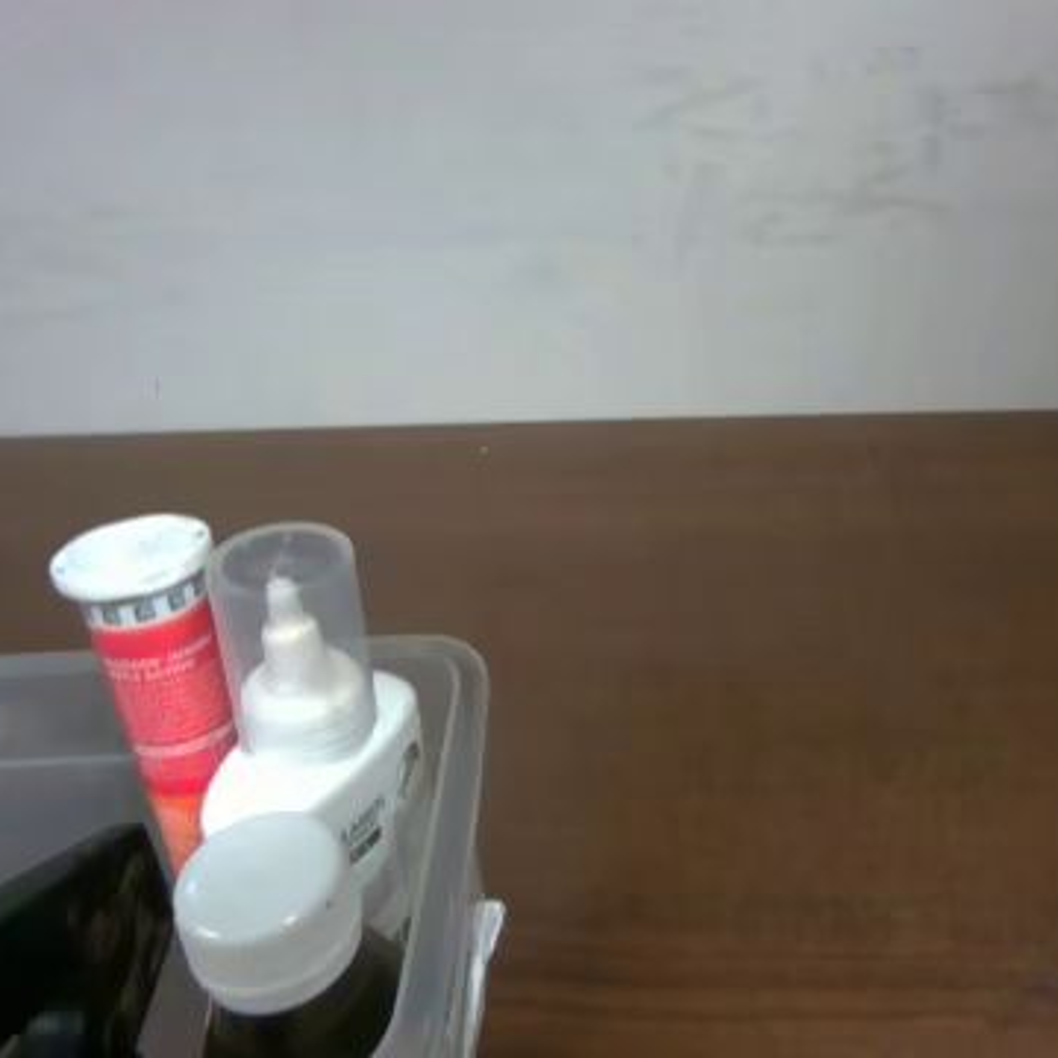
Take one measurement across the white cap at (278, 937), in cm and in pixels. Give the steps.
Real size ≈ 3.3 cm
Edge pixels: (234, 827), (303, 999)
Size in the image = √((303 − 234)² + (999 − 827)²) = 185 px
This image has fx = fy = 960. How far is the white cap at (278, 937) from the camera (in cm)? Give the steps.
Distance from the camera = focal length × real size ÷ size in the image = 960 × 3.3 ÷ 185 = 17.1 cm
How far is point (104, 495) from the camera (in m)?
0.566
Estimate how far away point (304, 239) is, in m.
0.580
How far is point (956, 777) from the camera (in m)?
0.337
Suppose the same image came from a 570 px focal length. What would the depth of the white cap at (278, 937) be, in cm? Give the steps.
Distance from the camera = focal length × real size ÷ size in the image = 570 × 3.3 ÷ 185 = 10.2 cm
